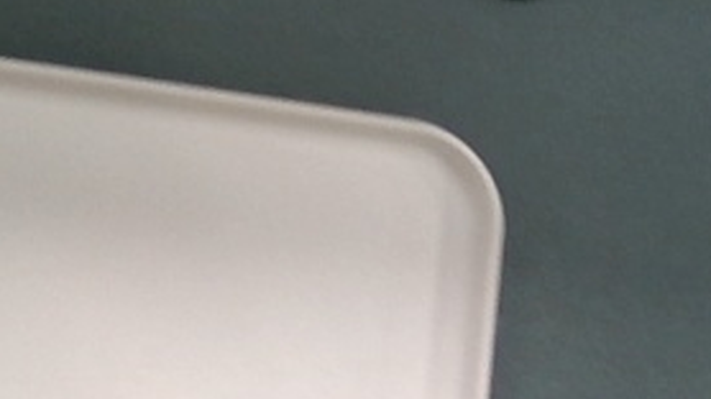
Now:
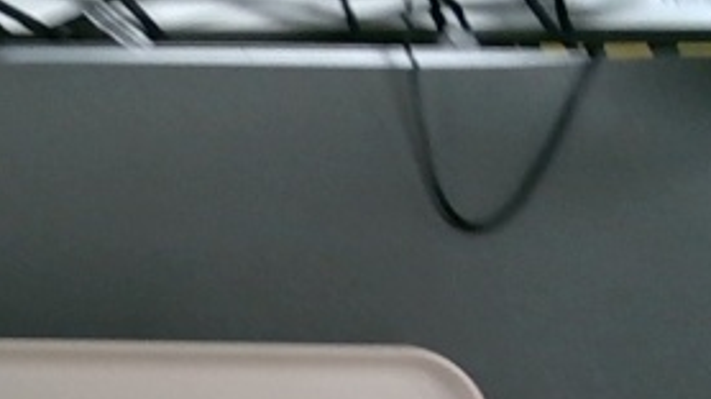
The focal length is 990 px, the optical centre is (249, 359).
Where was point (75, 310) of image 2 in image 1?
[25, 26]
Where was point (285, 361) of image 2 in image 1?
[272, 121]
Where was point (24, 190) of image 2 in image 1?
out of view
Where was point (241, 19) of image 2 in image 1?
out of view
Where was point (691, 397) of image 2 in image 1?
out of view
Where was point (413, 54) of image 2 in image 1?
out of view
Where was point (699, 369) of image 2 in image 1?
out of view
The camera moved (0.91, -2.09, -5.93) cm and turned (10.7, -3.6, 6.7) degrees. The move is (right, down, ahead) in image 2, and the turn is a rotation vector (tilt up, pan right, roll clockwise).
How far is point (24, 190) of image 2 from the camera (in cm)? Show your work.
In image 1: out of view, so can't triangulate
Estimated depth ≈ 43.2 cm
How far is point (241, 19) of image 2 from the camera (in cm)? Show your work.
In image 1: out of view, so can't triangulate
Estimated depth ≈ 46.3 cm
